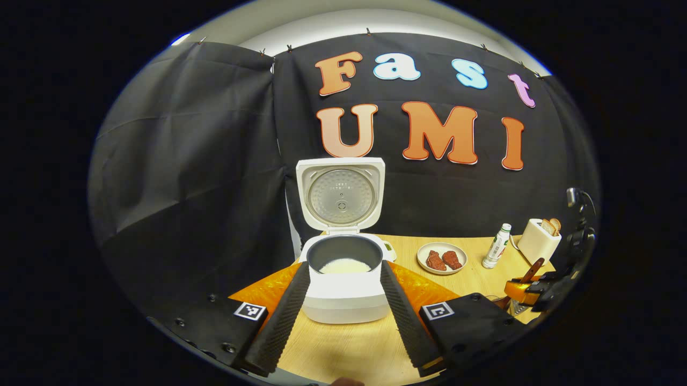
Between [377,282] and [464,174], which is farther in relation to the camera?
[464,174]

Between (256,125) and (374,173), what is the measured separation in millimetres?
737

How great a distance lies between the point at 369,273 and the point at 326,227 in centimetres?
24.5

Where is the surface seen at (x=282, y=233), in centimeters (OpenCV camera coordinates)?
(-39.8, 26.6, 103.9)

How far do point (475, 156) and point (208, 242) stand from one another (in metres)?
1.215

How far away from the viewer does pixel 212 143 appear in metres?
0.532

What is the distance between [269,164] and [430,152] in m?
0.842

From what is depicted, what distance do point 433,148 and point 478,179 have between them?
0.872 feet

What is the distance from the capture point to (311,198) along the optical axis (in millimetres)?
490

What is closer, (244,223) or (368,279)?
(368,279)

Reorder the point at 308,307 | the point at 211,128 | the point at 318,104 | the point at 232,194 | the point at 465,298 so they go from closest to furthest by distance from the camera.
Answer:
the point at 465,298
the point at 308,307
the point at 211,128
the point at 232,194
the point at 318,104

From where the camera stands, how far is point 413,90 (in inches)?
22.98

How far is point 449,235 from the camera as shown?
722 millimetres

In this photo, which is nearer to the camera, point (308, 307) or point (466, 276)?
point (308, 307)

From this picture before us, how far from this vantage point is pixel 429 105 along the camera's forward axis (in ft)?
1.895

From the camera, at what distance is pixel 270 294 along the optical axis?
87 millimetres

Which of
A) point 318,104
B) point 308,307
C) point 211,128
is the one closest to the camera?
point 308,307

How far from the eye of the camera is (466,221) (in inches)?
26.29

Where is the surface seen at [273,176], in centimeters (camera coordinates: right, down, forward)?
(-41.1, -14.2, 94.9)

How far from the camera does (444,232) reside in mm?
730

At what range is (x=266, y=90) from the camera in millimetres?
772

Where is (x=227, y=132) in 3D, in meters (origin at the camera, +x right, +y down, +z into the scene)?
(-0.528, -0.338, 0.600)

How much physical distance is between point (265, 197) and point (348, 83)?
829 mm
